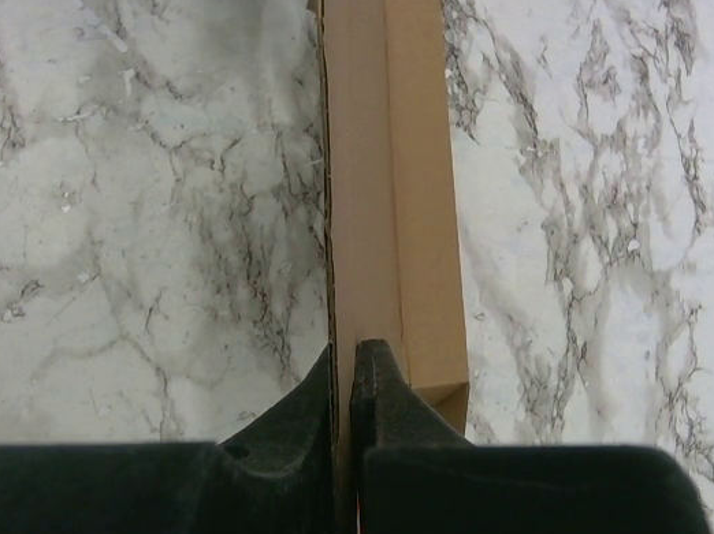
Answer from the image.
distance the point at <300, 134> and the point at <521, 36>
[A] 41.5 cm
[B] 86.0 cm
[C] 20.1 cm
C
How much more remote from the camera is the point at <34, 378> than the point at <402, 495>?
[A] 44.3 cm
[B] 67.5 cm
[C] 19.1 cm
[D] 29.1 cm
D
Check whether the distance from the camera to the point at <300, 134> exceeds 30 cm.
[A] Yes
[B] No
A
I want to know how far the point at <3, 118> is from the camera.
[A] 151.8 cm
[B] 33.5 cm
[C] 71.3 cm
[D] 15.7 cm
B
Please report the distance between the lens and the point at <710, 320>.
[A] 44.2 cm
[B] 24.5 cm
A
